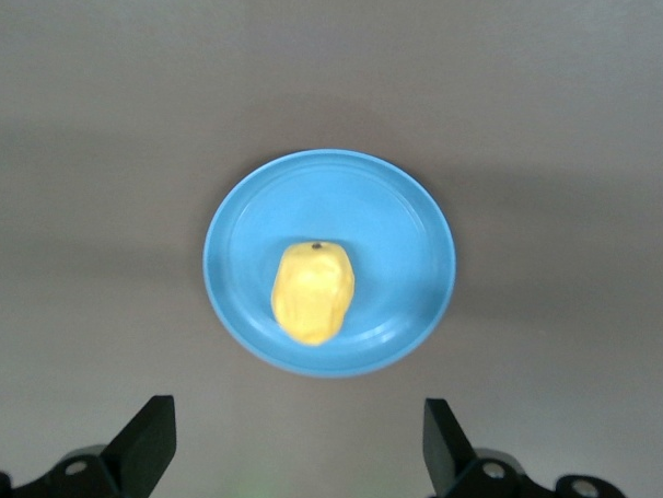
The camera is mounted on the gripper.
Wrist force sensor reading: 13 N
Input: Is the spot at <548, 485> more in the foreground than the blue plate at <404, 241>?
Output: nope
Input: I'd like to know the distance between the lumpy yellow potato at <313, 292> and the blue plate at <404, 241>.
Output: 0.087 meters
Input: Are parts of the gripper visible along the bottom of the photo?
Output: Yes, dark gripper parts are visible in both bottom corners.
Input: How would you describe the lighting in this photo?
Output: Soft and somewhat dim, with faint shadows
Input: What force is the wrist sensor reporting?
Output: The wrist force sensor is reporting 13 N.
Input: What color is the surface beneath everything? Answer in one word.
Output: Gray
